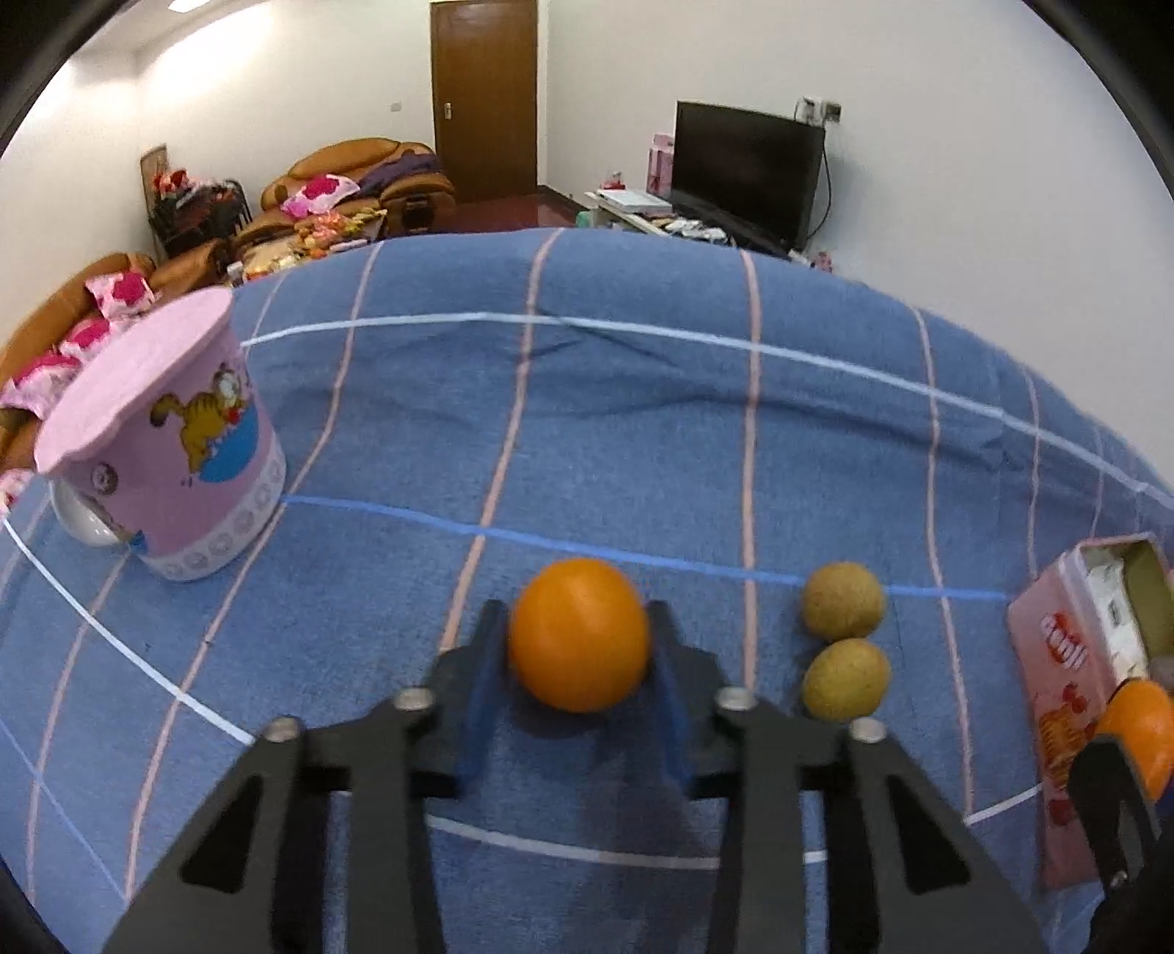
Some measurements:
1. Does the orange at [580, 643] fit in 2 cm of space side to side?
no
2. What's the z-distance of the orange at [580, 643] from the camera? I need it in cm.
Somewhere near 9.5 cm.
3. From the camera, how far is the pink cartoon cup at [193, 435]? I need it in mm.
It's about 105 mm away.
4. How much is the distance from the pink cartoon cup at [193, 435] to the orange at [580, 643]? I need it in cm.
Estimated: 13.4 cm.
